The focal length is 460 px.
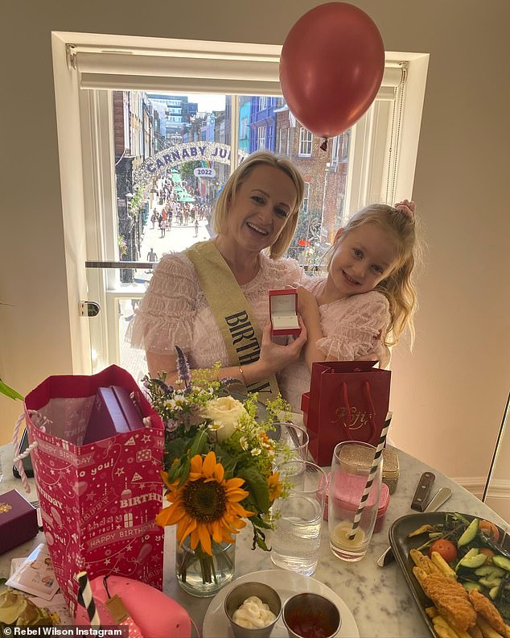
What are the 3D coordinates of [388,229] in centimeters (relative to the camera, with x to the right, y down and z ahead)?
(41, -27, 142)

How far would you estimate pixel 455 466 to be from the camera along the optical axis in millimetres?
2217

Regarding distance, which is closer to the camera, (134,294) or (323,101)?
(323,101)

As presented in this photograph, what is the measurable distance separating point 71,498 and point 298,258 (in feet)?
5.93

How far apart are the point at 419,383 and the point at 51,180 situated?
1761 mm

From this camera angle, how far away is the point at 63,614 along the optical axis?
67 centimetres

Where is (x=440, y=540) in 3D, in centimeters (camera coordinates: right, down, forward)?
(32, 38, 80)

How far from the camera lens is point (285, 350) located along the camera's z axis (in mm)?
1433

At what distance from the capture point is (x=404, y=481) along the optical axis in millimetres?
1028

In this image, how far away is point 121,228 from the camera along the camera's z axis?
2152 mm

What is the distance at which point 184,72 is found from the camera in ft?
6.18

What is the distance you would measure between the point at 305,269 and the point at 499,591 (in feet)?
5.49

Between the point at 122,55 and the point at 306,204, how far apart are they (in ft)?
3.24

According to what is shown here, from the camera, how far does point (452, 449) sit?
2.19 m

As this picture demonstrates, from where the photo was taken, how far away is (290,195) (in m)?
1.55

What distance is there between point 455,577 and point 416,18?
6.07ft

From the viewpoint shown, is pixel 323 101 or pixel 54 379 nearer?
pixel 54 379

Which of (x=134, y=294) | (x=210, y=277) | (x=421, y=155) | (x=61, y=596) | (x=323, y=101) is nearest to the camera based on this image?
(x=61, y=596)

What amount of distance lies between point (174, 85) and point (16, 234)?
0.88 metres

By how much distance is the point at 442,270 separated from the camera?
6.44ft

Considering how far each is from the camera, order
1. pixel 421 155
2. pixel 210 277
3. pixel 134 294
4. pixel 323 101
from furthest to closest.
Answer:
pixel 134 294
pixel 421 155
pixel 210 277
pixel 323 101

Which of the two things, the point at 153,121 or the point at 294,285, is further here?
the point at 153,121

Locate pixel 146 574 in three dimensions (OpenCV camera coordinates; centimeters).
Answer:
(-16, 37, 67)
